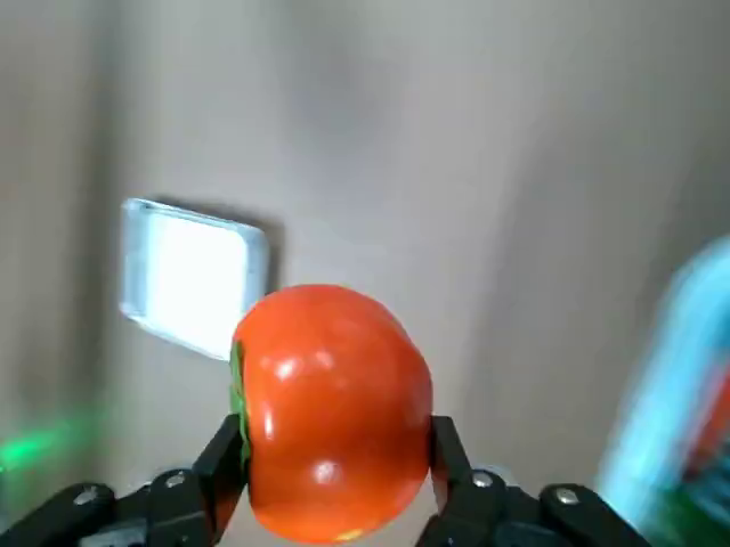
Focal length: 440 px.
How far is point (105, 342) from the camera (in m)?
0.584
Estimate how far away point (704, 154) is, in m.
0.282
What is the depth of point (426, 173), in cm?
36.4
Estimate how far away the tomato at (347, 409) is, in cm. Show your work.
True size ~ 5.7 cm
Endpoints: (247, 422), (431, 399)
Apparent size = sqrt((431 - 247)**2 + (422 - 399)**2) = 185 px
Depth = focal length * true size / apparent size = 440 * 5.7 / 185 = 13.6 cm
